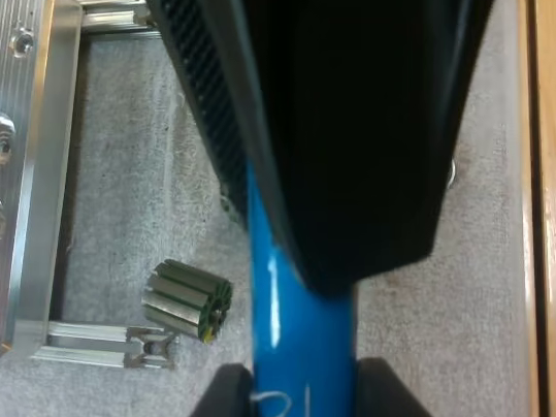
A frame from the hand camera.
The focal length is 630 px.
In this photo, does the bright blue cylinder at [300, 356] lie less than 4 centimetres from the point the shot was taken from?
no
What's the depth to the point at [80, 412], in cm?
41.3 centimetres from the camera.
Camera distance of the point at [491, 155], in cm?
The point at [491, 155] sits about 36.0 centimetres away.
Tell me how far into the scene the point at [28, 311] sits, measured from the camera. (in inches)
About 15.3 inches from the camera.
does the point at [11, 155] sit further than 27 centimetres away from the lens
yes
